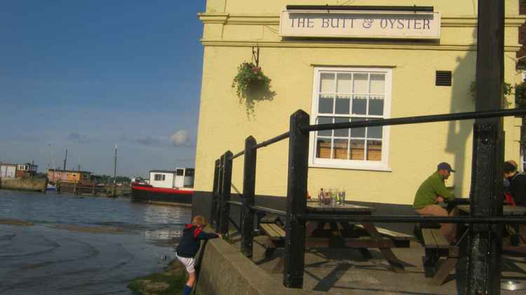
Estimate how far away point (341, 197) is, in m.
6.191
